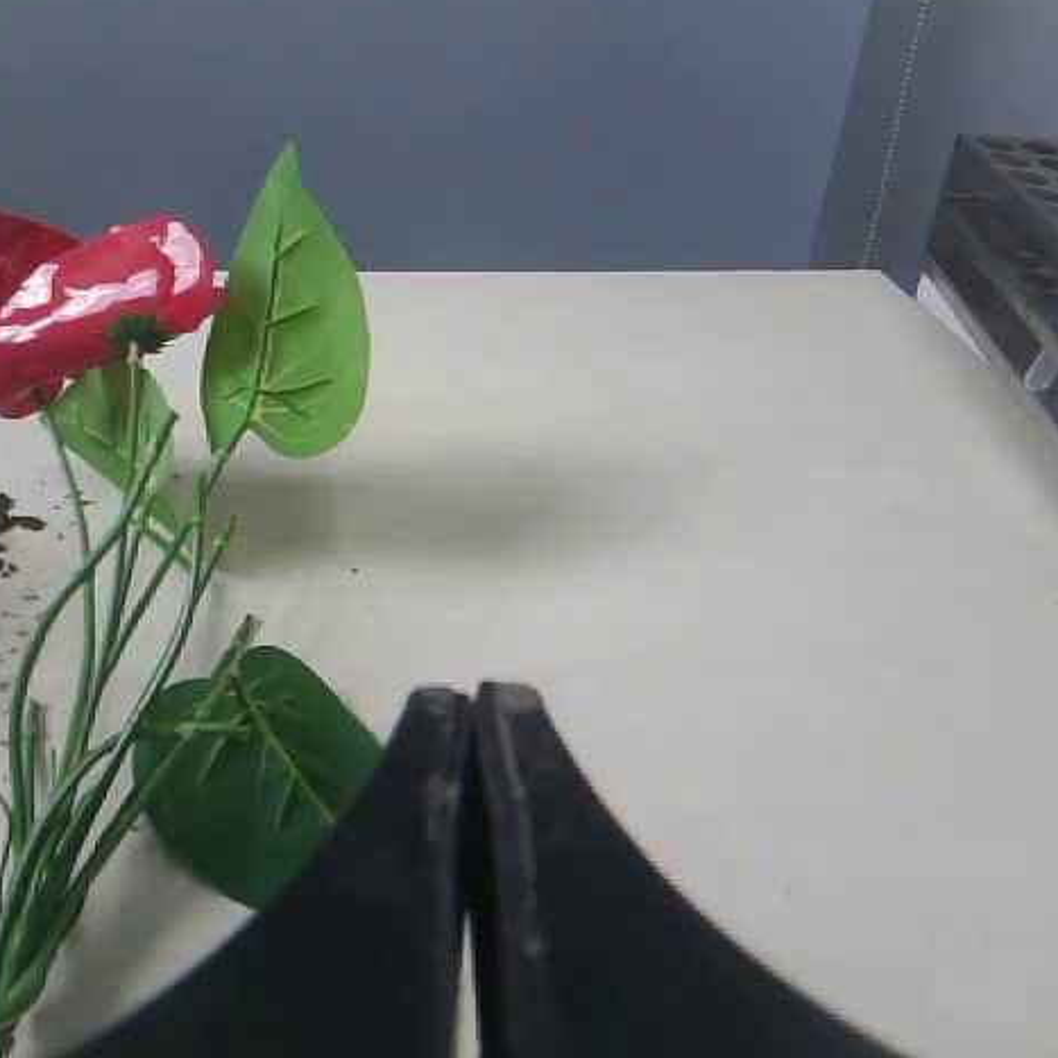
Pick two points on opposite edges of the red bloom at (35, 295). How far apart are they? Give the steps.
True size ≈ 7.9 cm
Opposite edges: (27, 412), (40, 225)
Size in pixels = √((40 − 27)² + (412 − 225)²) = 187 px
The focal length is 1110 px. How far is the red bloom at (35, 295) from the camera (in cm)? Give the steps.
Depth = focal length × true size / size in pixels = 1110 × 7.9 / 187 = 46.9 cm
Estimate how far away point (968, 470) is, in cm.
54.4
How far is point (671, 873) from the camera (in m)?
0.339
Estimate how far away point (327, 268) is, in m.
0.418
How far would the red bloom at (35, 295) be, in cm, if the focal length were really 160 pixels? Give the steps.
Depth = focal length × true size / size in pixels = 160 × 7.9 / 187 = 6.8 cm
